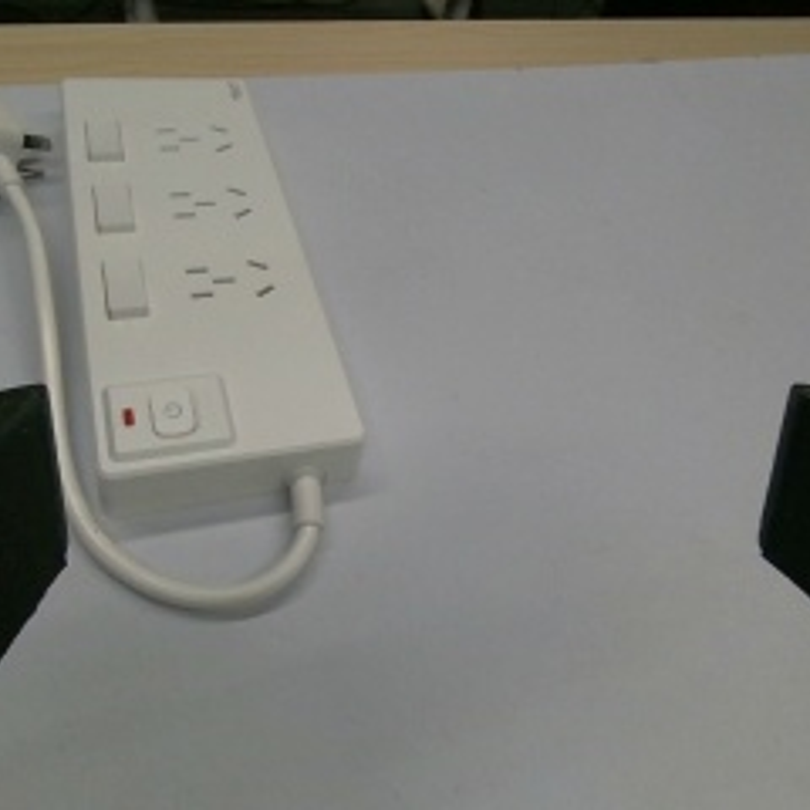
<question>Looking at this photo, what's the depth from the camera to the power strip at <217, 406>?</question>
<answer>235 millimeters or so.</answer>
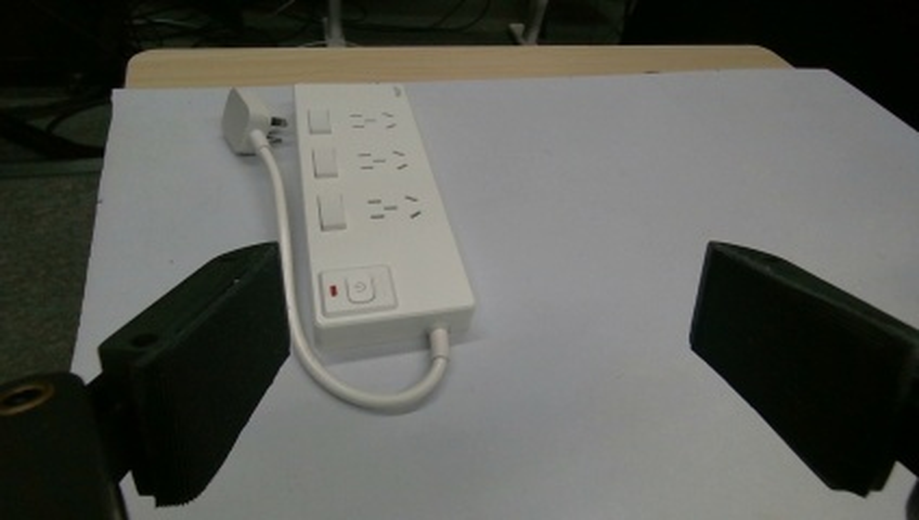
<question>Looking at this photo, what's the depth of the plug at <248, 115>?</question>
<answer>306 millimeters or so.</answer>
